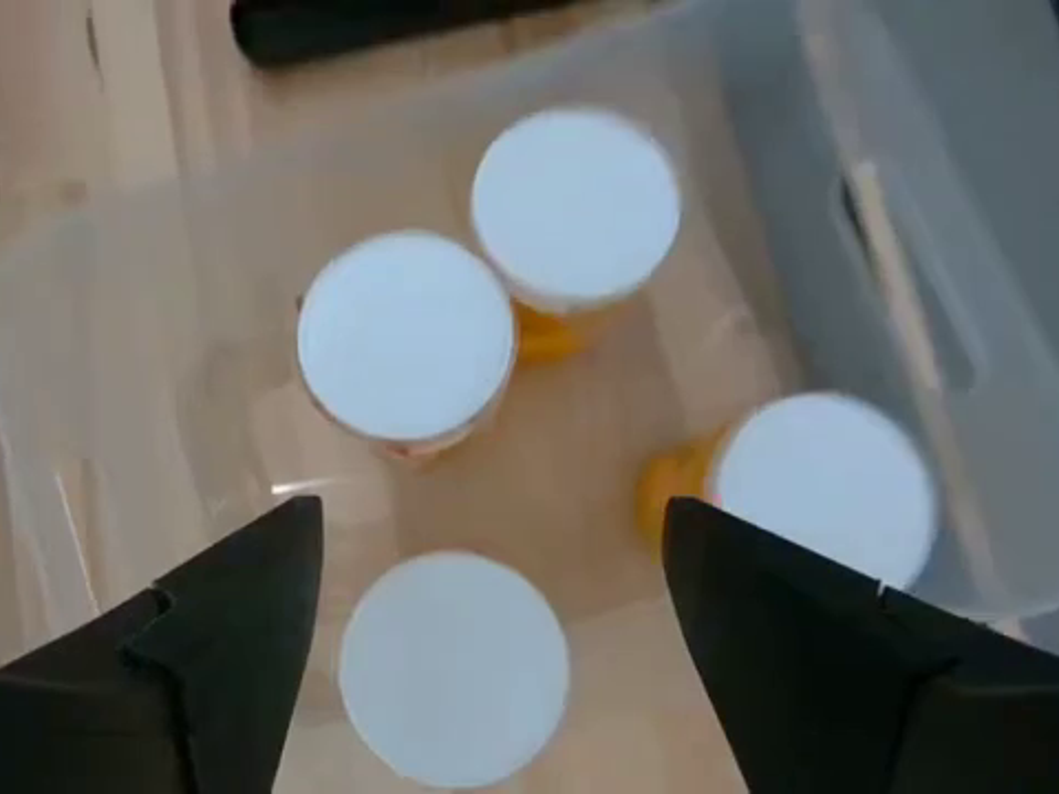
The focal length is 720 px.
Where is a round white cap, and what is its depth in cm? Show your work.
Pixel: (824, 477)
Edges: (738, 432), (936, 520)
Size in the image = sqrt((936 - 738)^2 + (520 - 432)^2) = 217 px
Physical size ≈ 4.2 cm
Depth = focal length * physical size / size in the image = 720 * 4.2 / 217 = 13.9 cm
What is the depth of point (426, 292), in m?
0.148
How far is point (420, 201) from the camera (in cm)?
22.8
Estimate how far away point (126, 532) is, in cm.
21.3
